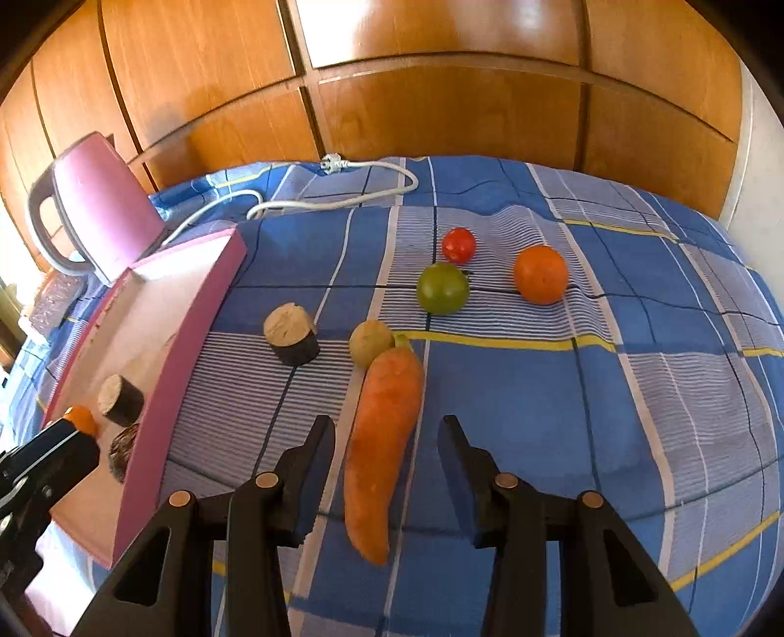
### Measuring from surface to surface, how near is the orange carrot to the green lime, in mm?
30 millimetres

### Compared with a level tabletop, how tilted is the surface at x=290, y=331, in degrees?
12°

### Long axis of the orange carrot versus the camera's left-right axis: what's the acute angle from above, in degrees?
78°

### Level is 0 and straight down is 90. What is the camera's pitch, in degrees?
46°

